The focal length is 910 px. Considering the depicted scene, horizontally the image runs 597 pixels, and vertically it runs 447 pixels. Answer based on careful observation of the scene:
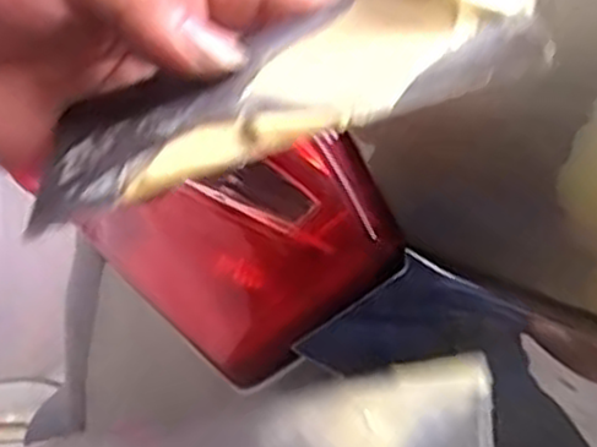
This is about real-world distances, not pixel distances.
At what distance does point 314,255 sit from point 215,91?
0.370ft

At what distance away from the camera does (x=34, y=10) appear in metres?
0.245

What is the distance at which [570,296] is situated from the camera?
10.73 inches

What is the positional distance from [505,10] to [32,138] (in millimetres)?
139

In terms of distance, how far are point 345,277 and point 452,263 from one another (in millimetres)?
47

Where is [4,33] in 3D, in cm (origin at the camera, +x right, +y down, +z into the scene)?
(-8.3, -5.4, 25.5)

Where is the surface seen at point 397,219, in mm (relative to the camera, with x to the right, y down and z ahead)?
(35, -1, 316)

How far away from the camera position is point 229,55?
24.7 centimetres

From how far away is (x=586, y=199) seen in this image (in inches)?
10.52

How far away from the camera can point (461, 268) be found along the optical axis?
0.297 meters

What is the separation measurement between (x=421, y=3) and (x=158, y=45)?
71 mm

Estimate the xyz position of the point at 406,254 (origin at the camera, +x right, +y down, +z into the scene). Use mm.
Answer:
(37, 10, 310)

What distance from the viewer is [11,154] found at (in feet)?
0.885

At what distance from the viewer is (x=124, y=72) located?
0.905ft

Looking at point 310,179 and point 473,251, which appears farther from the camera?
point 310,179

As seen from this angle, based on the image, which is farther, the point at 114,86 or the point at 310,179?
the point at 310,179

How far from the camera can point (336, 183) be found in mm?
325

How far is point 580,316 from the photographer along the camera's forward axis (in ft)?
0.897

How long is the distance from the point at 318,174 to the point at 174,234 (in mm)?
245
